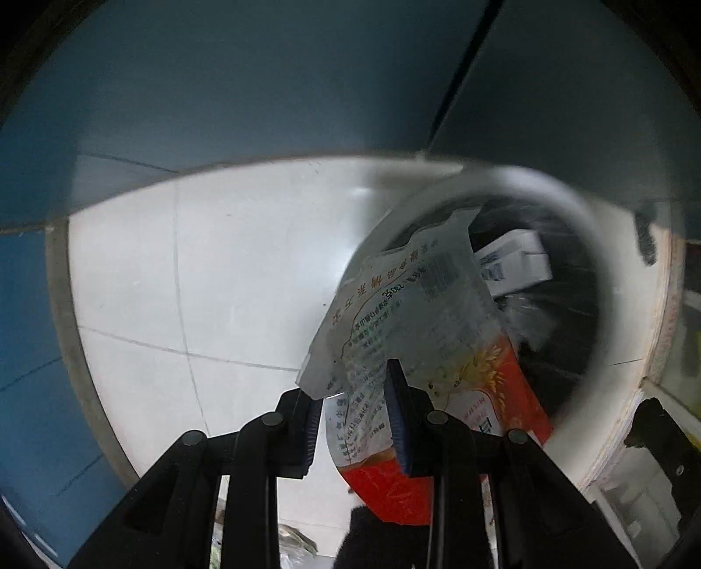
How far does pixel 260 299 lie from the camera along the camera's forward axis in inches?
17.38

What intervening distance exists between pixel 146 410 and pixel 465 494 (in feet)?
2.814

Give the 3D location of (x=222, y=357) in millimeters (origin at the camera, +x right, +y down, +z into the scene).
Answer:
(-258, 121, 477)

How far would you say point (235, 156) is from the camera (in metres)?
0.338

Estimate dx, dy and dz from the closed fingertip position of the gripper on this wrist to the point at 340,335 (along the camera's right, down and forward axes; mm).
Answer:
(-6, -16, 3)

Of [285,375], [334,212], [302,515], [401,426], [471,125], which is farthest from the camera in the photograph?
[302,515]

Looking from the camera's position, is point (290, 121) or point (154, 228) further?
point (154, 228)

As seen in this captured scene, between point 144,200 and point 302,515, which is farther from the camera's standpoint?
point 302,515

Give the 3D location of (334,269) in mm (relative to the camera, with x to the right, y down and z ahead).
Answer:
(-28, -43, 415)

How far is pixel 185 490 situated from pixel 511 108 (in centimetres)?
26.7

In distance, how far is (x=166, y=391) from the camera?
52.0 centimetres

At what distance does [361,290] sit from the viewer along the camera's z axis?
5.59 inches

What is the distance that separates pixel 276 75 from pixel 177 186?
1.370 feet

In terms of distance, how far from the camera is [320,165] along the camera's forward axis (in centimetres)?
38.0

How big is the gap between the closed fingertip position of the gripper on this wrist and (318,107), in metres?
0.207

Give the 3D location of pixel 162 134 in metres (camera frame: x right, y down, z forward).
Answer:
(-0.196, -0.167, 0.184)

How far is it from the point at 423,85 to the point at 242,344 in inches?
18.74

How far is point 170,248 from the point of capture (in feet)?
1.442

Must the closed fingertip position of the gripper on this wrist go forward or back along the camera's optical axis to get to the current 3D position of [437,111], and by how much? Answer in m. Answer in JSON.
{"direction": "forward", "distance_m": 0.047}

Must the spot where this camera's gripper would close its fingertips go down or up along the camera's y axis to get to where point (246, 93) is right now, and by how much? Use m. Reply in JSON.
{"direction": "up", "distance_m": 0.186}

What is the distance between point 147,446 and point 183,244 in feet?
2.478

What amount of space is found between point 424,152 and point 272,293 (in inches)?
12.77

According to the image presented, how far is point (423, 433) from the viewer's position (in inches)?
2.92

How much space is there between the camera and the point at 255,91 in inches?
5.66

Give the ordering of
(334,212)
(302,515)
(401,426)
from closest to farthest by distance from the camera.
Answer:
(401,426)
(334,212)
(302,515)

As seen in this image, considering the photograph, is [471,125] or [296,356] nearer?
[471,125]

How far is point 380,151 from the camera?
33.4 cm
